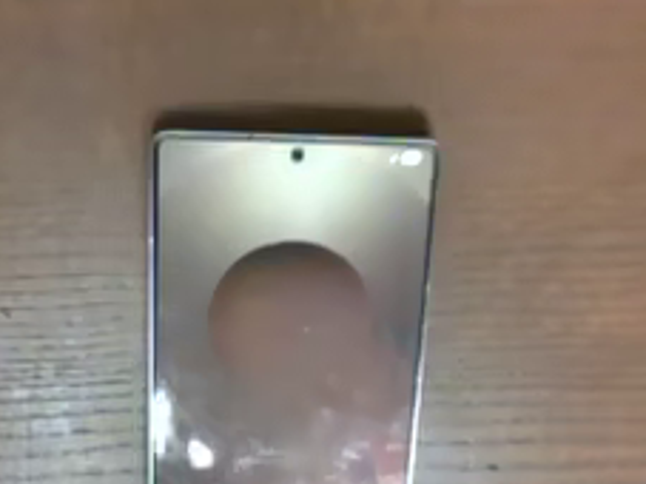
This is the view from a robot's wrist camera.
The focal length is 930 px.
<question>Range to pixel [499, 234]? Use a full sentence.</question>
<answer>From the viewpoint of this photo, pixel [499, 234] is 269 millimetres away.</answer>
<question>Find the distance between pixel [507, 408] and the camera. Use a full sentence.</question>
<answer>The image puts pixel [507, 408] at a depth of 283 millimetres.</answer>
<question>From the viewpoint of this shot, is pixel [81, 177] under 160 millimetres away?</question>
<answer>no</answer>
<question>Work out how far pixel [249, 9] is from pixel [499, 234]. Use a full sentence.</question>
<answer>The distance separating pixel [249, 9] and pixel [499, 234] is roughly 94 millimetres.</answer>
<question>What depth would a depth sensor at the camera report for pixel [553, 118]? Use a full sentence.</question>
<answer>The depth of pixel [553, 118] is 263 millimetres.</answer>
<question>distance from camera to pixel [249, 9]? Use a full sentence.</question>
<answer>Looking through the camera, pixel [249, 9] is about 243 millimetres away.</answer>
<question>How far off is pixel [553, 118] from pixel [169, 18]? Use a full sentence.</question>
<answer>Pixel [169, 18] and pixel [553, 118] are 108 millimetres apart.</answer>
